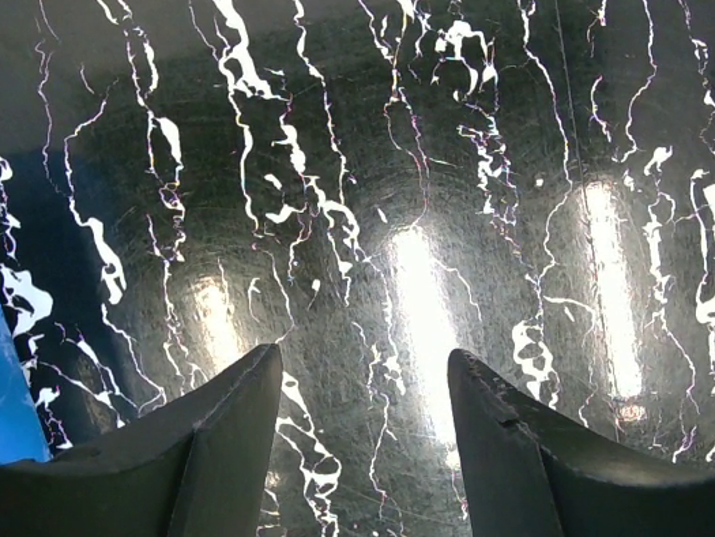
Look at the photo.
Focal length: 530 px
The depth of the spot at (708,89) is 337 mm.
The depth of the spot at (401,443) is 347 mm.
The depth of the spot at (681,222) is 345 mm.
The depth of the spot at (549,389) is 351 mm.
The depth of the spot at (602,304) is 347 mm.
